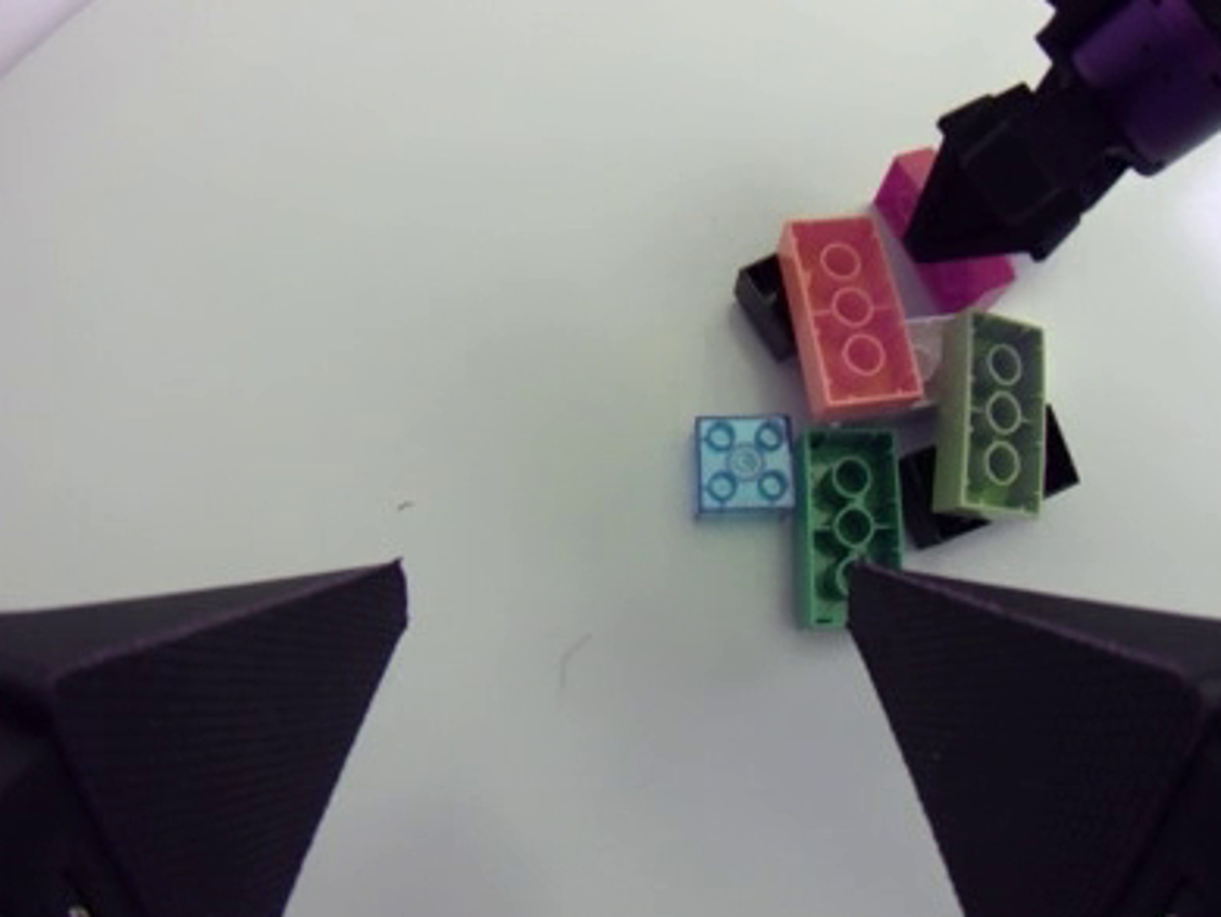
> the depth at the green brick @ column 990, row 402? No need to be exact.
8 in from the camera.
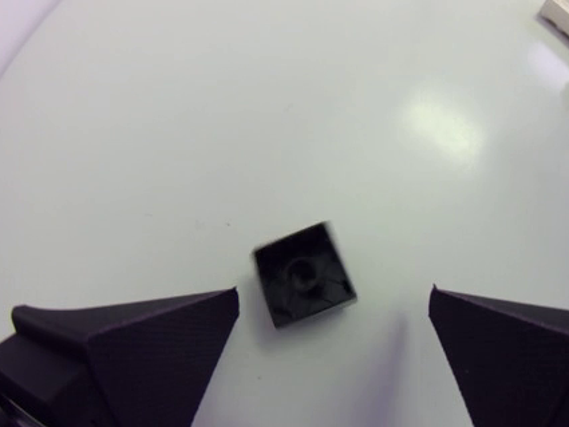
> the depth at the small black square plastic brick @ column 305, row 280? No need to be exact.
4 in from the camera.
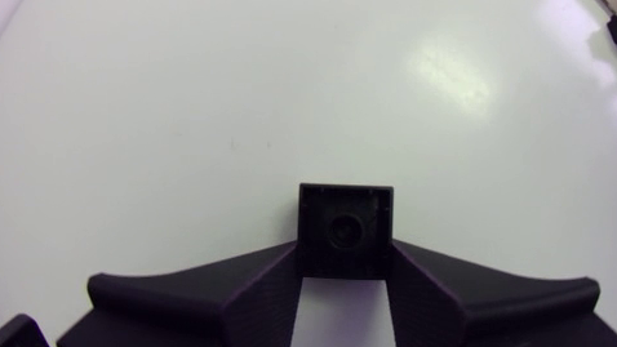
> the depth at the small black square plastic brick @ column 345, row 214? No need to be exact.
4 in from the camera.
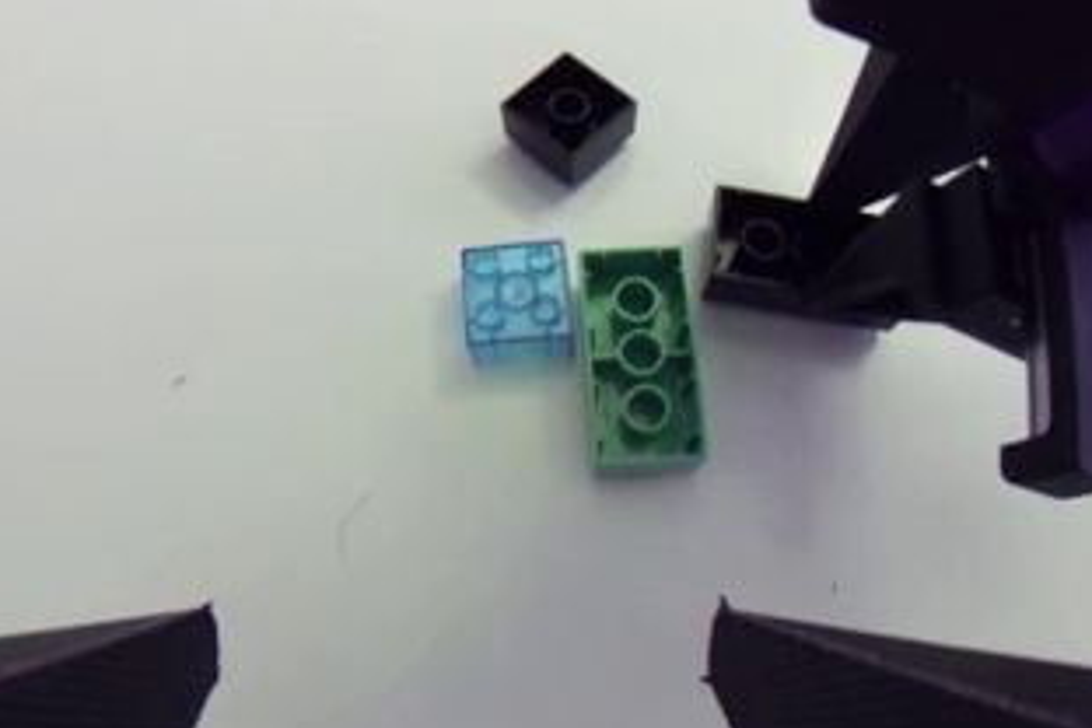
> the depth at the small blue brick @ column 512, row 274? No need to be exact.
9 in from the camera.
